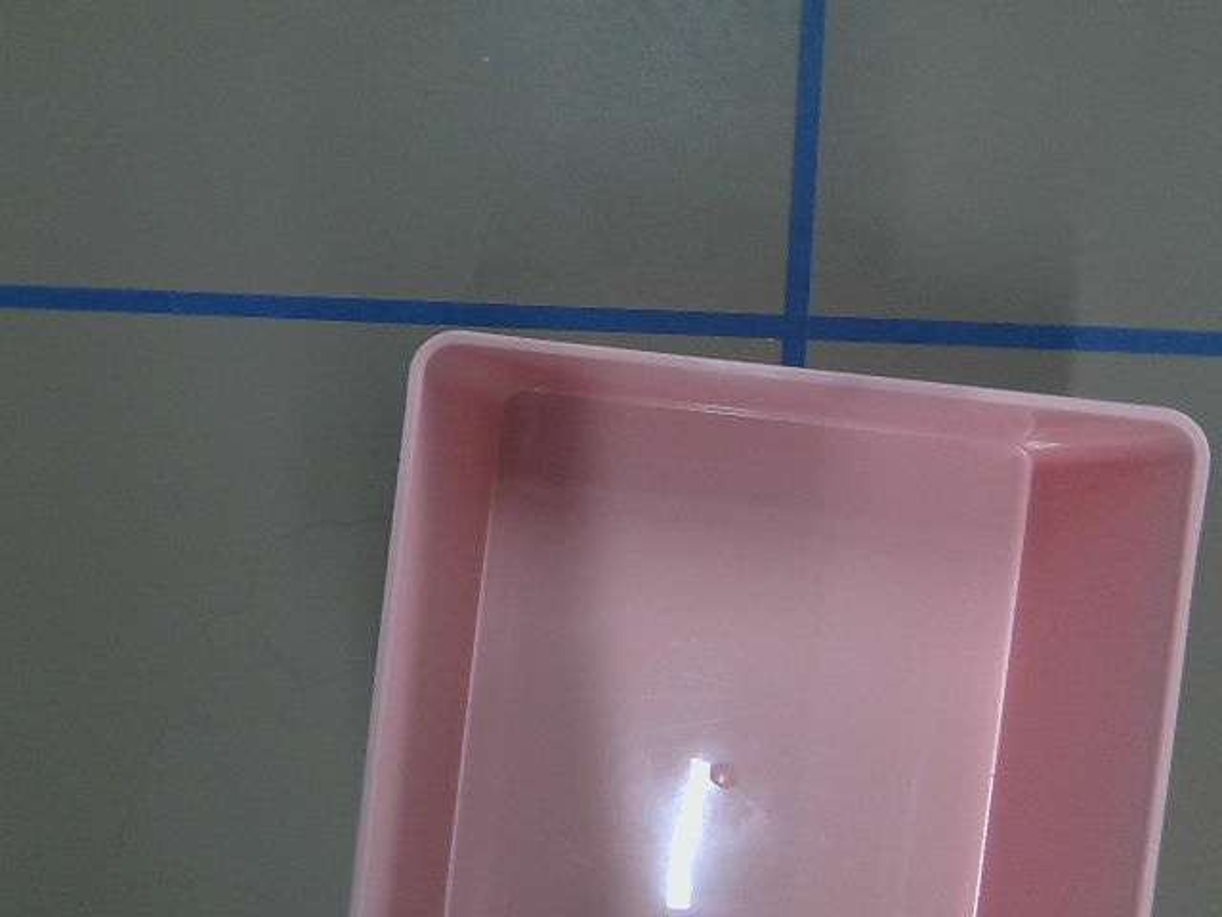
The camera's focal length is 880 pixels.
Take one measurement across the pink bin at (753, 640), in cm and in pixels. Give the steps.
Actual size: about 24.6 cm
Edge pixels: (384, 621), (1175, 707)
Size in pixels = sqrt((1175 - 384)^2 + (707 - 621)^2) = 796 px
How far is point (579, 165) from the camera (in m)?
0.38
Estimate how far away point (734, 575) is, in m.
0.37
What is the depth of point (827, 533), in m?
0.37
